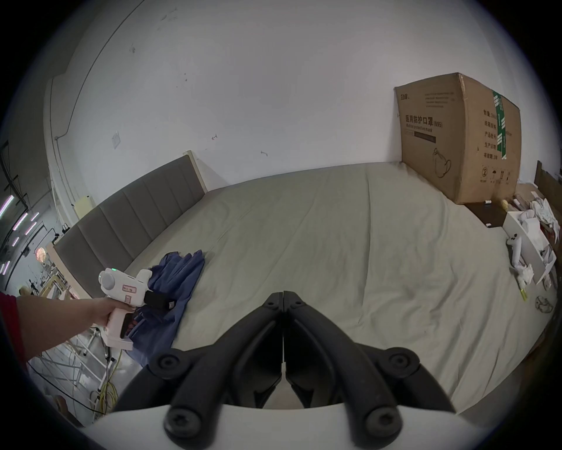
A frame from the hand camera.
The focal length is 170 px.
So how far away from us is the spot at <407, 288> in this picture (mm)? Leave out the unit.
254
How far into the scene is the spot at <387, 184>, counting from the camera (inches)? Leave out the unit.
24.9
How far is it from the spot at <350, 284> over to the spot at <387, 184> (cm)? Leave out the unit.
55.4
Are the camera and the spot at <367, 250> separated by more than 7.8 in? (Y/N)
Y
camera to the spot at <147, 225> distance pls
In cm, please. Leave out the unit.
75.5
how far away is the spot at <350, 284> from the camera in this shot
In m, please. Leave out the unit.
0.310
